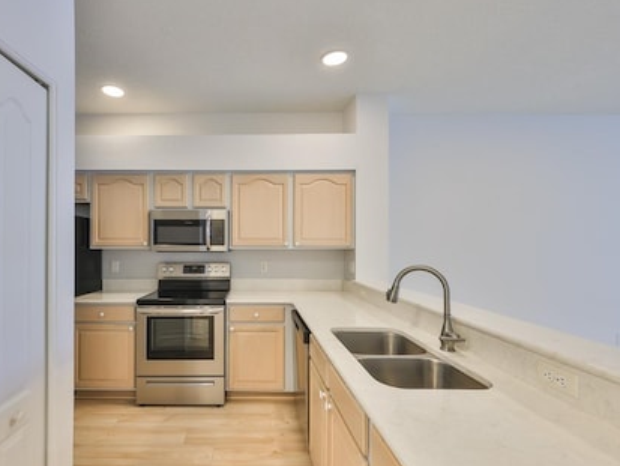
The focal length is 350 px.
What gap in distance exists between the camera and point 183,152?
3067 millimetres

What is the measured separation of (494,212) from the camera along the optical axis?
409 cm

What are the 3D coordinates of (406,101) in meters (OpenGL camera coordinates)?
(0.85, 1.24, -3.57)

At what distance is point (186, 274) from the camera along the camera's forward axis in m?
3.34

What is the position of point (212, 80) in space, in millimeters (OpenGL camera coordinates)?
(-834, 1260, -2808)

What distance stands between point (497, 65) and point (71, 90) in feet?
9.82

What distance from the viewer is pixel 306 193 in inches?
131

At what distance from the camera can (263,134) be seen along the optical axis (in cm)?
343

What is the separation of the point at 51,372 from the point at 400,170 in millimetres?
3555

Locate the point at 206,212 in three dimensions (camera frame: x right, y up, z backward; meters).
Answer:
(-0.99, 0.19, -3.13)

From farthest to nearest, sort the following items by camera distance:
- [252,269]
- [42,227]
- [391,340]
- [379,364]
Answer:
[252,269]
[391,340]
[379,364]
[42,227]

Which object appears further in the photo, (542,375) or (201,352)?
(201,352)

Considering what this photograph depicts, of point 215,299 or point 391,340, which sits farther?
point 215,299

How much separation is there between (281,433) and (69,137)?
2322 millimetres

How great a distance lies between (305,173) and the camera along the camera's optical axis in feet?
10.9

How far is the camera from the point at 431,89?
11.0ft

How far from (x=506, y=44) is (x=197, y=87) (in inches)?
90.3

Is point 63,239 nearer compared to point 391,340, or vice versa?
point 63,239

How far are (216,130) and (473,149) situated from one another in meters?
2.70

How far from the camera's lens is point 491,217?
4.09 metres

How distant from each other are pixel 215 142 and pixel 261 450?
8.19ft

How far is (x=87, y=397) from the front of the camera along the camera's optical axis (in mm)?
2719

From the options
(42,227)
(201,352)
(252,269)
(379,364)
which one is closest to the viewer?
(42,227)
